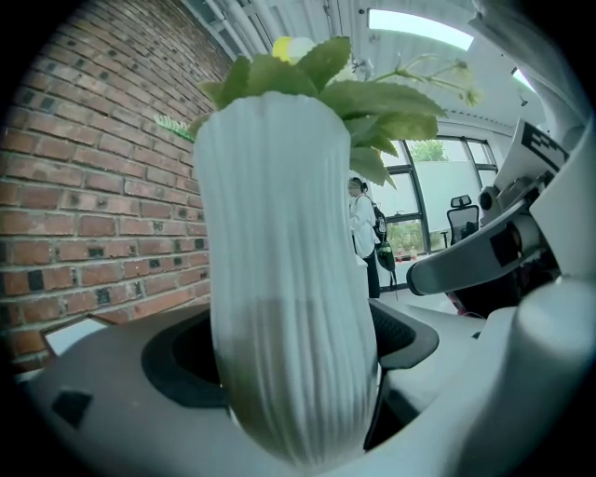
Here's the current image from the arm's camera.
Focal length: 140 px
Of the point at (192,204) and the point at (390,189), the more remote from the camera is the point at (390,189).
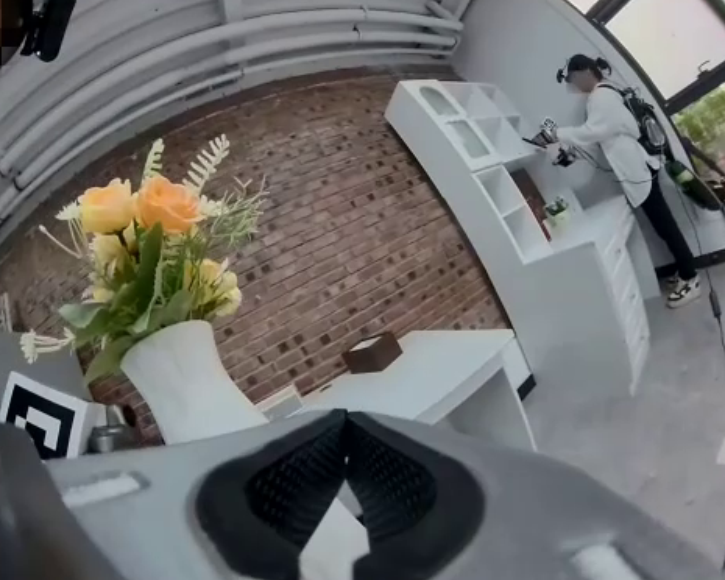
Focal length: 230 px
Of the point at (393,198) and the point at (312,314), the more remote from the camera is the point at (393,198).
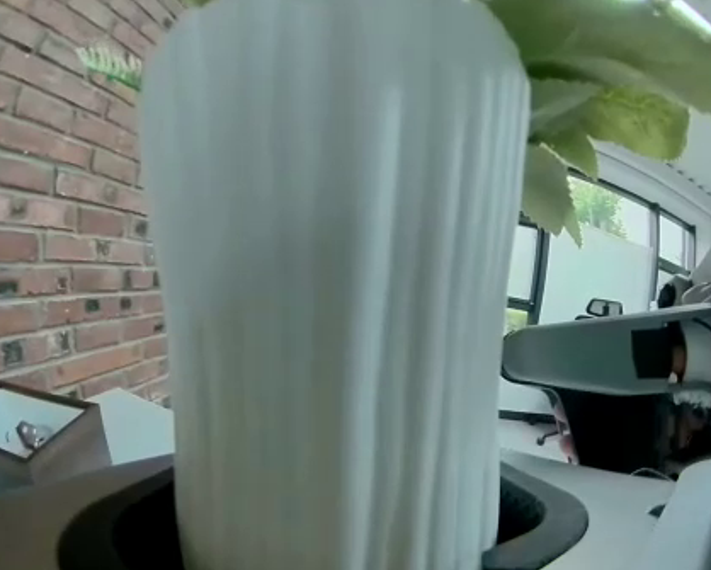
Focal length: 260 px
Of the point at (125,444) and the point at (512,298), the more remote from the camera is the point at (512,298).
